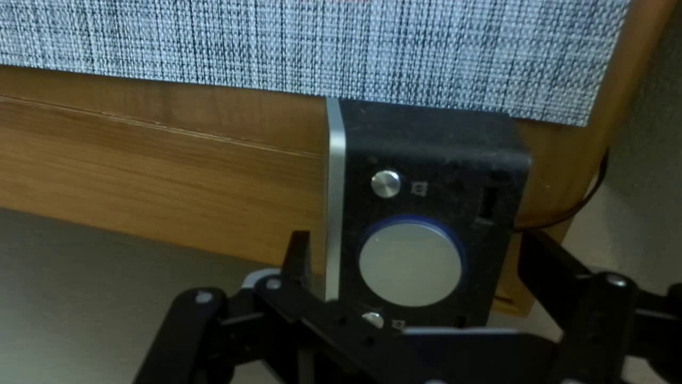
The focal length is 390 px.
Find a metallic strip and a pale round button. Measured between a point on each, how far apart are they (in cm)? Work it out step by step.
Metallic strip: at (337, 132), depth ≈ 13.6 cm
Pale round button: at (411, 259), depth ≈ 14.4 cm
Gap across the image ≈ 5.3 cm
Depth gap = 14.4 − 13.6 = 0.8 cm
Total distance = √(gap across the image² + depth gap²) = √(5.3² + 0.8²) = 5.4 cm
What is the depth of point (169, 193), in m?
0.24
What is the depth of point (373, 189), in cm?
13.6
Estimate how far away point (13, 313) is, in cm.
42.9
